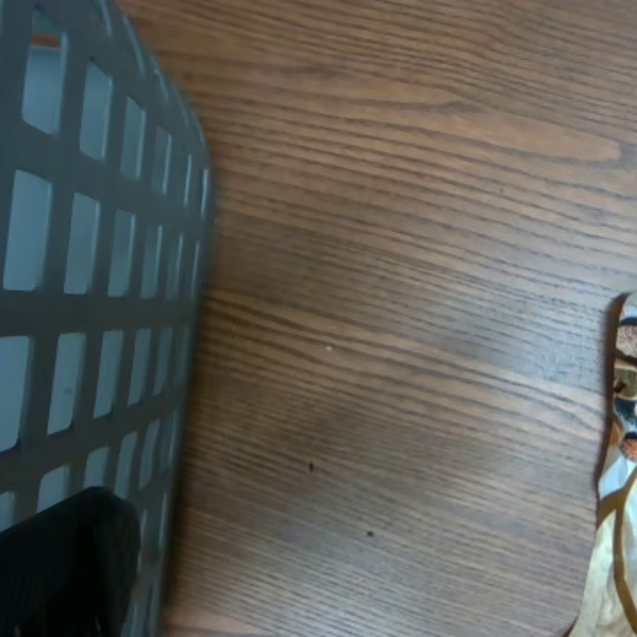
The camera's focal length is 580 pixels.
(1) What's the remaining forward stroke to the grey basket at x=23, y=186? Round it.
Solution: Roughly 6 cm
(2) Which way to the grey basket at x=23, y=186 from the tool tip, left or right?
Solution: Left
